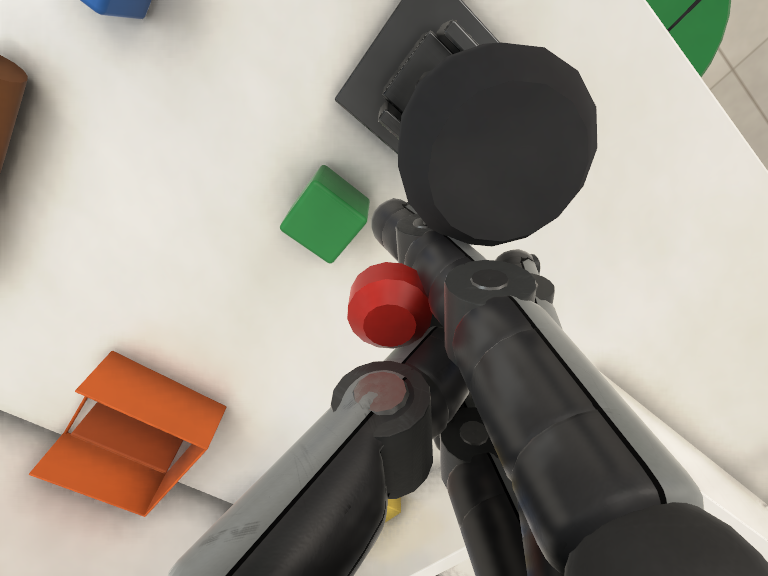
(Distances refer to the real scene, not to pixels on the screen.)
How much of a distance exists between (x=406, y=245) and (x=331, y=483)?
0.059 m

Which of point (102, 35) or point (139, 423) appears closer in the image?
point (102, 35)

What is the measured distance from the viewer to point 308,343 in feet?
1.381

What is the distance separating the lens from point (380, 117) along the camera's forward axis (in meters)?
0.214

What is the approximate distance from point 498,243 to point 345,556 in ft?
0.228

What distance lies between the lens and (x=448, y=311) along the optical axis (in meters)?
0.078

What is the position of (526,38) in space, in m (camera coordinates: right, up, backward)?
(0.100, 0.174, -0.273)

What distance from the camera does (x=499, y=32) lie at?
271 mm

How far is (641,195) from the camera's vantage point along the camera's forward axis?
331 mm

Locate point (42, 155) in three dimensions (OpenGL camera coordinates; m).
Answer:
(-0.280, 0.109, -0.320)

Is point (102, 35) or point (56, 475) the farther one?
point (56, 475)

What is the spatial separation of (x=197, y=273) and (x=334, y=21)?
9.78 inches

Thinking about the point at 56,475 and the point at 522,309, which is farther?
the point at 56,475

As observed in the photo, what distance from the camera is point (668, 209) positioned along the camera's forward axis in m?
0.337

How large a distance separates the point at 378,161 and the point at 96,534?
0.560 meters

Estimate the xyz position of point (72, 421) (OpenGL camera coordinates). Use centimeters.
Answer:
(-38.9, -16.7, -48.7)

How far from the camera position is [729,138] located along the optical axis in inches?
12.04

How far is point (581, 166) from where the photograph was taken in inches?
3.09

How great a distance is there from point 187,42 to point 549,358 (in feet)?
1.085

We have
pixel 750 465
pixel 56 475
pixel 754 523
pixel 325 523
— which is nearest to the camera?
pixel 325 523

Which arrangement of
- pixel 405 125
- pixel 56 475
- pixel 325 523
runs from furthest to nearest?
pixel 56 475, pixel 405 125, pixel 325 523

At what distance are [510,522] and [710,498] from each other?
43.7cm

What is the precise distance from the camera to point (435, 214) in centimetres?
8.7
